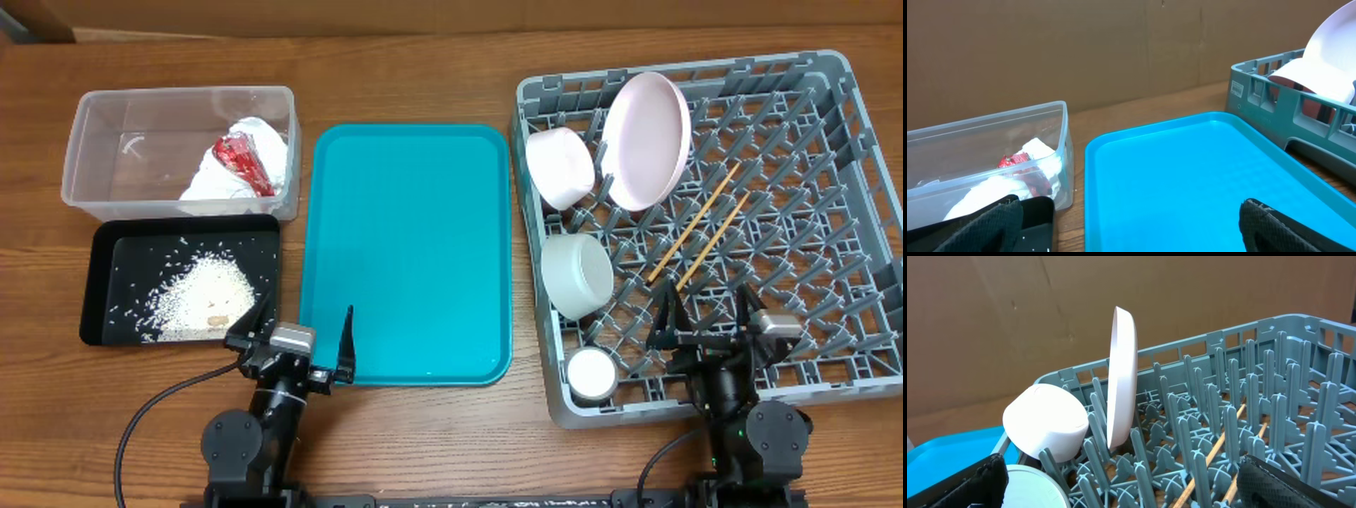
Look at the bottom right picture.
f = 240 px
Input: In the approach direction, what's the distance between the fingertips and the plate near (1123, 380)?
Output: 14.7 cm
